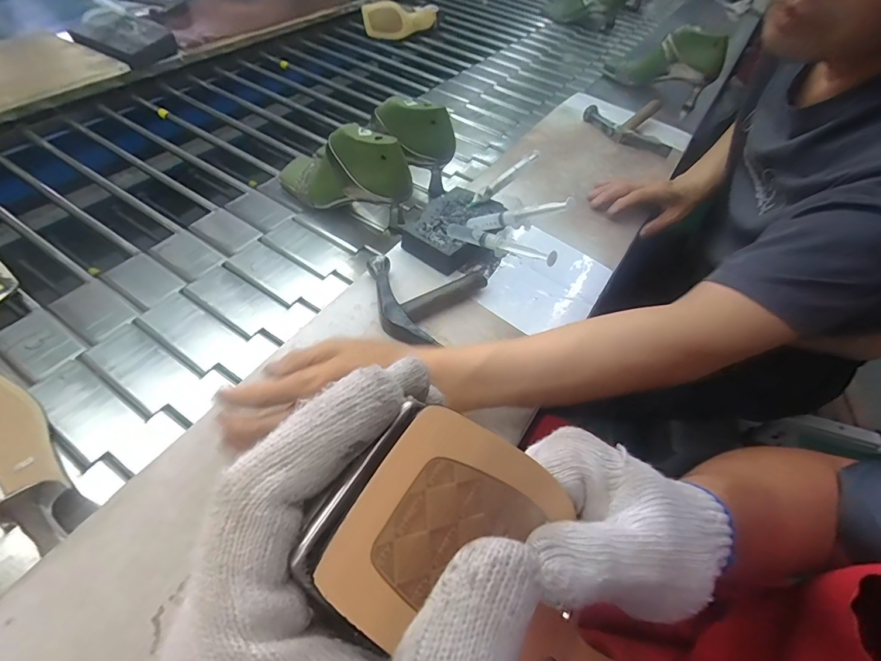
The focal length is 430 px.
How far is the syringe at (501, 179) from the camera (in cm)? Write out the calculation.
Opposite edges: (469, 205), (539, 153)
Physical size ≈ 11.6 cm
Apparent size = sqrt((539 - 469)^2 + (205 - 153)^2) = 87 px
Depth = focal length * physical size / apparent size = 430 * 11.6 / 87 = 57.3 cm
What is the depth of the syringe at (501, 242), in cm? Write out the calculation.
Opposite edges: (446, 229), (556, 260)
Physical size ≈ 12.6 cm
Apparent size = sqrt((556 - 446)^2 + (260 - 229)^2) = 114 px
Depth = focal length * physical size / apparent size = 430 * 12.6 / 114 = 47.5 cm
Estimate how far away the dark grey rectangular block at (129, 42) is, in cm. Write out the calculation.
Opposite edges: (83, 14), (172, 55)
Physical size ≈ 19.2 cm
Apparent size = sqrt((172 - 83)^2 + (55 - 14)^2) = 98 px
Depth = focal length * physical size / apparent size = 430 * 19.2 / 98 = 84.2 cm
